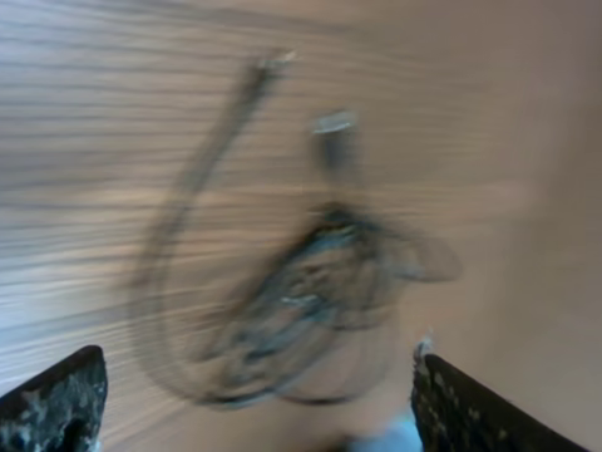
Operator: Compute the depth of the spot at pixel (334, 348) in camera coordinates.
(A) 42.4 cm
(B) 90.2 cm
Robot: A
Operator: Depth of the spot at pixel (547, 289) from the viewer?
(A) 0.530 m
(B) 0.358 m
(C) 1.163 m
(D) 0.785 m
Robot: D
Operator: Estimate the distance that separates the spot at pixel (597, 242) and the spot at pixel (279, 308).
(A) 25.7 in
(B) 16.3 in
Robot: A
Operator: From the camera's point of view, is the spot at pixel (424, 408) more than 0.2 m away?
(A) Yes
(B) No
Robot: B
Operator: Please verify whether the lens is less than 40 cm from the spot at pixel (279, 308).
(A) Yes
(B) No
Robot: A
